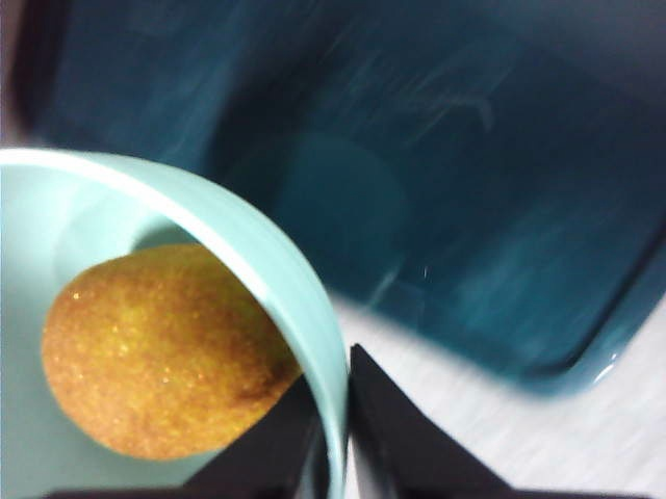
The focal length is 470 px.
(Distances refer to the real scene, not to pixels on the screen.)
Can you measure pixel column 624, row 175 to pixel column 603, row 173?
7 millimeters
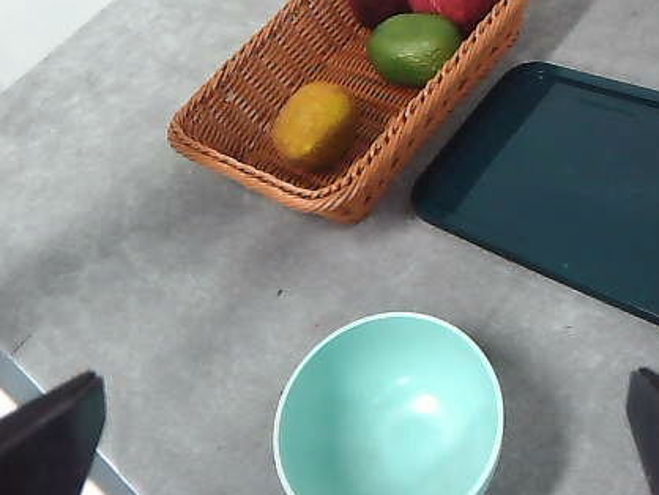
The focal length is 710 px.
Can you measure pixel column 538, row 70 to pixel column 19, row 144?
507 millimeters
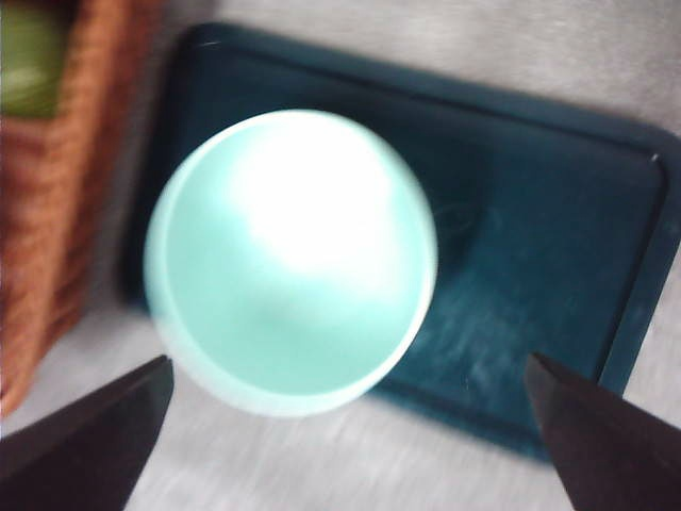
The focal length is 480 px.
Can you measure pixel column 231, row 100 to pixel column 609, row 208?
195 millimeters
